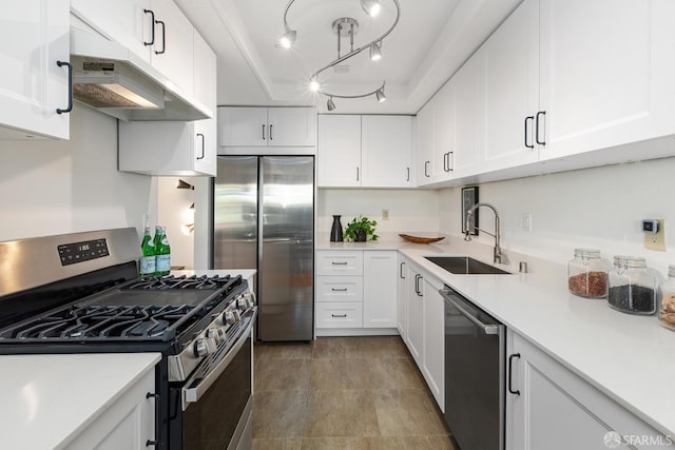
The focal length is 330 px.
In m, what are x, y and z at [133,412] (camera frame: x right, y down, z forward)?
(-0.51, 0.47, 0.82)

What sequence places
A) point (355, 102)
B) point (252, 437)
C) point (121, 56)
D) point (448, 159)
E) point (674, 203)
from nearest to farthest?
point (121, 56) < point (674, 203) < point (252, 437) < point (448, 159) < point (355, 102)

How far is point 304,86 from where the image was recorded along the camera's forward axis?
3016 millimetres

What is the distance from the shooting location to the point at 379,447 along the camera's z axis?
1.79 meters

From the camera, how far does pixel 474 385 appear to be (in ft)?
4.79

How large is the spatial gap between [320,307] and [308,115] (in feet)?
6.18

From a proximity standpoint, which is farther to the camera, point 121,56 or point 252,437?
point 252,437

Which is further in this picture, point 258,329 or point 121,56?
point 258,329

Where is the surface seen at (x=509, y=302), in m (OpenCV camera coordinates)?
(0.73, 0.33, 1.39)

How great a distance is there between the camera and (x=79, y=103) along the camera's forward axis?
1.46m

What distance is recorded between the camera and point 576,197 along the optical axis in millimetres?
1658

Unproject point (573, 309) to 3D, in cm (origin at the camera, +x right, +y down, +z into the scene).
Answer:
(93, 33, 130)

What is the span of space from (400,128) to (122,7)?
2.61m

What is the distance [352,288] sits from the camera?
3225mm

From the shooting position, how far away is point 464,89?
2.18 meters

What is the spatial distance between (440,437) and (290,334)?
166 cm

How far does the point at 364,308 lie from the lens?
323cm

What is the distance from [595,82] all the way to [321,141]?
250 cm

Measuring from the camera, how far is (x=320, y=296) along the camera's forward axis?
3.23 meters

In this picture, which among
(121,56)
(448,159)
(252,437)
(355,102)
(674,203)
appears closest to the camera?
(121,56)

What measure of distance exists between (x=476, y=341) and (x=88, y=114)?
2018 mm

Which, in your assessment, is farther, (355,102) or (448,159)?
(355,102)

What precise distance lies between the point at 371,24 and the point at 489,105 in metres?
0.92
